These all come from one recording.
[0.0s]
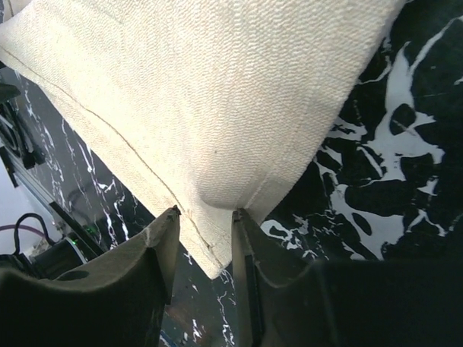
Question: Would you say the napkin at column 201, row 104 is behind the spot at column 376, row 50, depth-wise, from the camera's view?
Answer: yes

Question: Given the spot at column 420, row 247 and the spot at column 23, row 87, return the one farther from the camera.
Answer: The spot at column 23, row 87 is the farther one.

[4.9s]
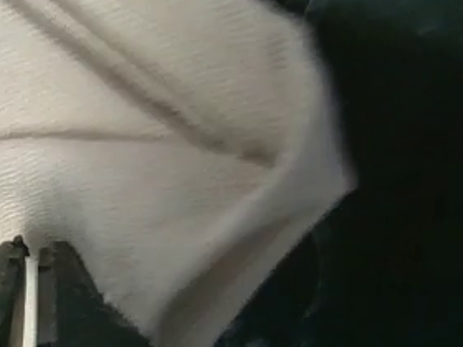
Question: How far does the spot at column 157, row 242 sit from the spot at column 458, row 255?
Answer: Somewhere around 4.8 centimetres.

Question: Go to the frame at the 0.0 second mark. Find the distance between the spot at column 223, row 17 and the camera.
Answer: Estimated at 11.3 centimetres.

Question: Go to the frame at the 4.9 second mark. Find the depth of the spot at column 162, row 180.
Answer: Roughly 12.1 centimetres.

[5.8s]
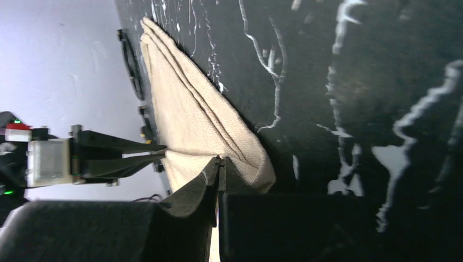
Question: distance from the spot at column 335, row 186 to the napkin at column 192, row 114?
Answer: ~14.3 centimetres

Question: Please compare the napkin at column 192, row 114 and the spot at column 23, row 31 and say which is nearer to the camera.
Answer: the napkin at column 192, row 114

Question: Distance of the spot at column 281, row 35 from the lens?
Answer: Roughly 7.9 centimetres.

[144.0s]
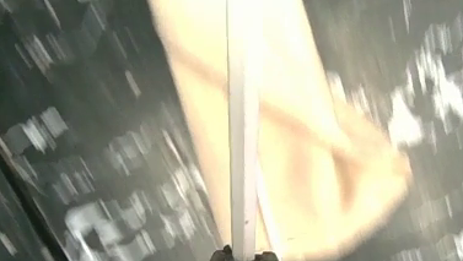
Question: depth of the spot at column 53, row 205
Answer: The camera is 36.3 centimetres from the spot at column 53, row 205.

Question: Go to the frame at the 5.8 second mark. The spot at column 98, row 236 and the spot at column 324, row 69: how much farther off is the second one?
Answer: Close to 3.8 centimetres.

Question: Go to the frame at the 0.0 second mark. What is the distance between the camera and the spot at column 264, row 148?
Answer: 12.7 centimetres.

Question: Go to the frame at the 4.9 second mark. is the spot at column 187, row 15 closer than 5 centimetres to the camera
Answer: no

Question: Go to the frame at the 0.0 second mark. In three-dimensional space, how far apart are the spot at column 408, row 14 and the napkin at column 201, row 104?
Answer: 8.0 centimetres or so.

